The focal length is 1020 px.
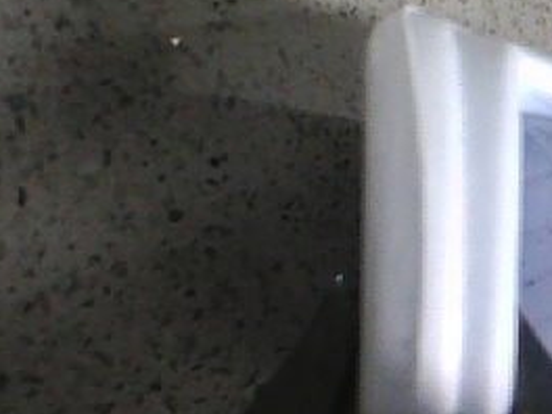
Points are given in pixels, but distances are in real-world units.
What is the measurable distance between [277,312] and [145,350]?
30 mm

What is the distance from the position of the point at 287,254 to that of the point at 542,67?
0.074 meters

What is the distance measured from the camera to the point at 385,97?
0.112 meters

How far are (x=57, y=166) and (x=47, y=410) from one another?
0.035 m

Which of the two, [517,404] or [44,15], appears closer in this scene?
[517,404]

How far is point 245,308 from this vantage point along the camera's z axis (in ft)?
0.608

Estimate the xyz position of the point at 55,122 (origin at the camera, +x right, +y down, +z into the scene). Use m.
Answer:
(-0.032, -0.013, 0.157)

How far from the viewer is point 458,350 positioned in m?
0.098

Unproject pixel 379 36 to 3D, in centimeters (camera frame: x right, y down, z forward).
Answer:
(1.2, -2.0, 11.9)

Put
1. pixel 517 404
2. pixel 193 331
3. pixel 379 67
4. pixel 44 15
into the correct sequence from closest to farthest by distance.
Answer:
pixel 517 404
pixel 379 67
pixel 44 15
pixel 193 331

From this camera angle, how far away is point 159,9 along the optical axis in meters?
0.171

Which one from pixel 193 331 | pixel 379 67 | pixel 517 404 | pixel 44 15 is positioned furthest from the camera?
pixel 193 331

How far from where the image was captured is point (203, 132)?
17.8cm

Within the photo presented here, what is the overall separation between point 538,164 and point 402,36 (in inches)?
3.07

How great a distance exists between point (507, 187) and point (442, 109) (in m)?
0.011

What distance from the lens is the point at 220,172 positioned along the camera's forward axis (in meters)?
0.181

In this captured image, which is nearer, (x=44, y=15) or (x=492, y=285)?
(x=492, y=285)

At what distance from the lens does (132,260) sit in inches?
6.59

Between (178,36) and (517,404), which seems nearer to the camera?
(517,404)

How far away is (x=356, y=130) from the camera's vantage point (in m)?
0.208

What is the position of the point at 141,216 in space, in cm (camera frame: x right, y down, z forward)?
(-2.1, 0.1, 16.9)

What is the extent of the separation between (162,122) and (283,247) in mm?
36

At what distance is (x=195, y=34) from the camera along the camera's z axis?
0.581 ft
